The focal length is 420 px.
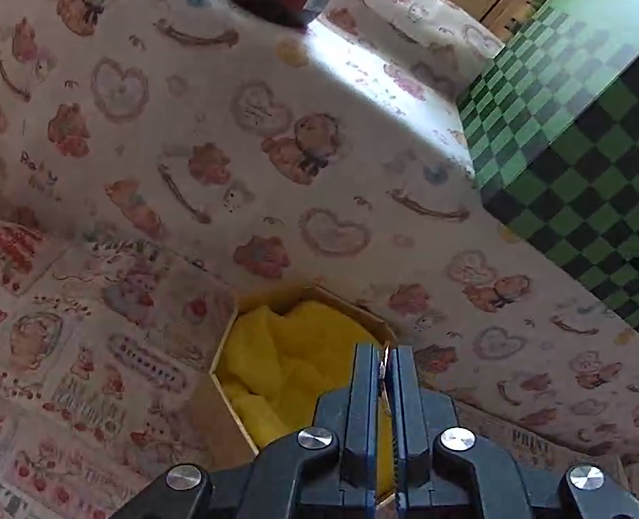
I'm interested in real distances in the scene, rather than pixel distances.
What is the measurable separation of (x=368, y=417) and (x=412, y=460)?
1.6 cm

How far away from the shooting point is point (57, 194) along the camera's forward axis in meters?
0.223

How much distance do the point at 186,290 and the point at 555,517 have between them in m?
0.216

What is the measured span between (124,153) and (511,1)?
0.286 meters

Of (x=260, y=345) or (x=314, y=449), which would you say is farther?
(x=260, y=345)

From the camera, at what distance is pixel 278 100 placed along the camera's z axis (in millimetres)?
172

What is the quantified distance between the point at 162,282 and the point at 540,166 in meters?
0.201

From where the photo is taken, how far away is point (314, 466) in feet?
0.245

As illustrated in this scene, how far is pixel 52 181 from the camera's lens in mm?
216

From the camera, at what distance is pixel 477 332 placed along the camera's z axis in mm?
246

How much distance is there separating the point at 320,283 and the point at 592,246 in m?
0.145

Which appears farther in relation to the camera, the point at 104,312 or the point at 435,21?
the point at 435,21

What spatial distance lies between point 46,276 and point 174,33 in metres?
0.150

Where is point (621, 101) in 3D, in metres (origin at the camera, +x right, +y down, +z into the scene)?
(0.109, -0.059, 0.117)

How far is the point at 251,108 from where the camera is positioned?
0.576ft

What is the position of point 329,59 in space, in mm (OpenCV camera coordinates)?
(2, -88, 172)

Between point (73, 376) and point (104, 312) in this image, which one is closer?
point (73, 376)

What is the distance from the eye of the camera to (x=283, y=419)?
0.197 m

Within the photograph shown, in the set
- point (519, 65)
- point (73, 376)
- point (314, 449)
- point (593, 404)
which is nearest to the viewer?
point (314, 449)

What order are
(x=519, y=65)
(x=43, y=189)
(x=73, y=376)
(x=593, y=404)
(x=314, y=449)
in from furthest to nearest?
(x=593, y=404)
(x=43, y=189)
(x=519, y=65)
(x=73, y=376)
(x=314, y=449)

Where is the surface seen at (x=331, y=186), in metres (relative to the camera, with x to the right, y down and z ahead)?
(0.005, -0.034, 0.194)

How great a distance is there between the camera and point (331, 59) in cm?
17.4

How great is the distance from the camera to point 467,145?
0.679 ft
